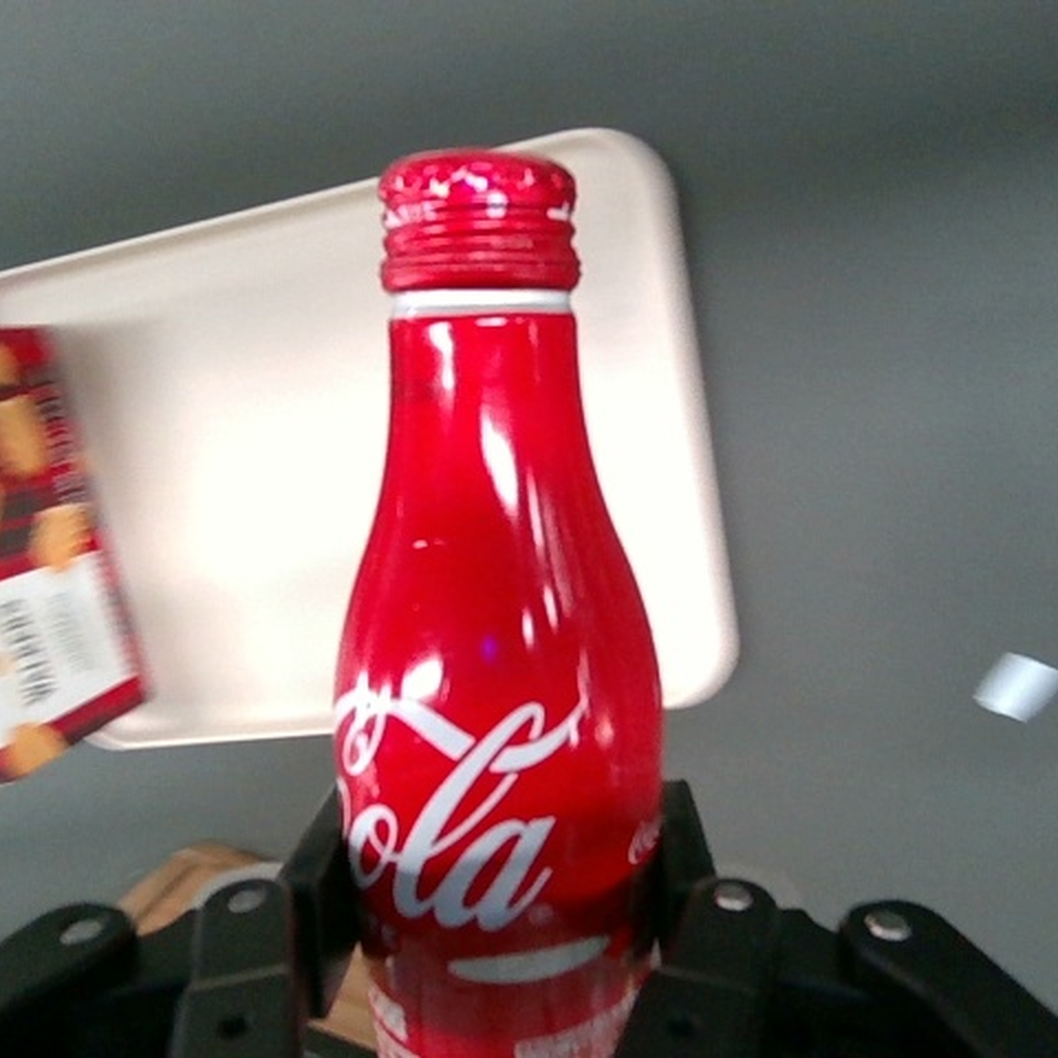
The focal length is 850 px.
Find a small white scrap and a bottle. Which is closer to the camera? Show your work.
Small white scrap: at (1021, 684), depth ≈ 38.1 cm
Bottle: at (497, 699), depth ≈ 10.3 cm
Compare the depths: 10.3 < 38.1
Answer: bottle
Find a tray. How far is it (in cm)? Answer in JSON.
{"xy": [223, 342], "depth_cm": 43.3}
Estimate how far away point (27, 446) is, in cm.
42.4
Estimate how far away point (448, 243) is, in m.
0.101
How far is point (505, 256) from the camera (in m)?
0.102
